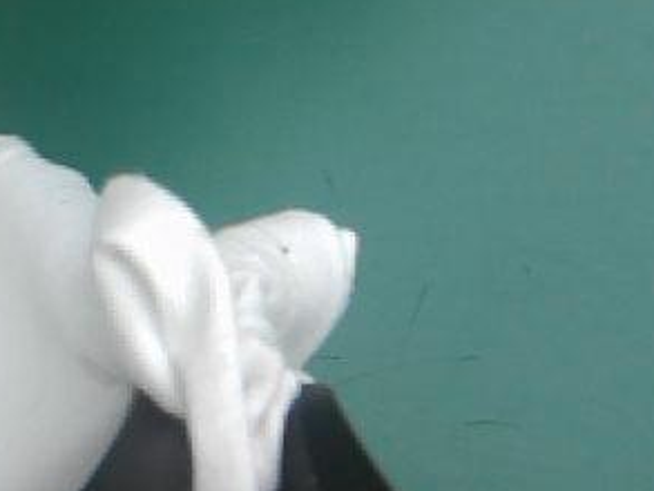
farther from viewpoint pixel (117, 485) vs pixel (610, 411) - pixel (610, 411)
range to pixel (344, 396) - 15.0 inches
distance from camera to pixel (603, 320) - 15.3 inches
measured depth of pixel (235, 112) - 16.6 inches
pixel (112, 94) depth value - 16.7 inches
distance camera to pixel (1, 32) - 17.2 inches
